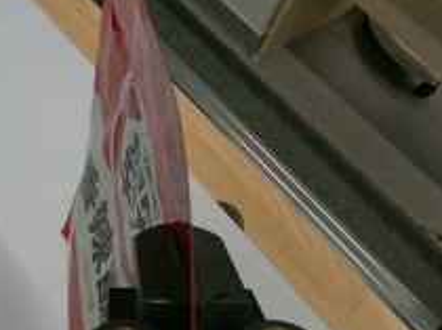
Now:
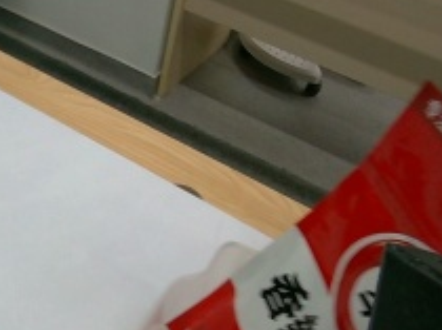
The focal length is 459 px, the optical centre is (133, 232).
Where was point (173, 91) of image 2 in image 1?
[275, 54]
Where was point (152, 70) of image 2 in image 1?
[260, 26]
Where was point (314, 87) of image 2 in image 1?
[429, 88]
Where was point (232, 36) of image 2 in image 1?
[360, 5]
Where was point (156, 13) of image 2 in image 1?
out of view
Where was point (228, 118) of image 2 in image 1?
[322, 99]
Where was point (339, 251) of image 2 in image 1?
moved
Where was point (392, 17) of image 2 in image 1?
out of view
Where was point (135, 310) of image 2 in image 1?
hidden
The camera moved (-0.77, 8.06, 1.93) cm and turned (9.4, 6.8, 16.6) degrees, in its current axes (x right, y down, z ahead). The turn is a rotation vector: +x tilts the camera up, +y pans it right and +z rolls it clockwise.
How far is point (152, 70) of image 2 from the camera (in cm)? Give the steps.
In image 1: (260, 26)
Lens distortion: small
With the camera's turn undone = (260, 26) rotated by (-9.4, -6.8, -16.6) degrees = (149, 95)
Shift in y = 95 − 70 = 25 px
Pixels from centre = 95 − 232 = -137 px
Depth = (focal length × move down − pixels from centre × move ahead) ÷ shift = (459 × 8.06 − (-137) × 1.93) ÷ 25 = (3699.54 − (-264.41)) ÷ 25 = 3963.95 ÷ 25 = 158.6 cm
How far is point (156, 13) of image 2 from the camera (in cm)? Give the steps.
In image 1: out of view, so can't triangulate
Estimated depth ≈ 145.5 cm
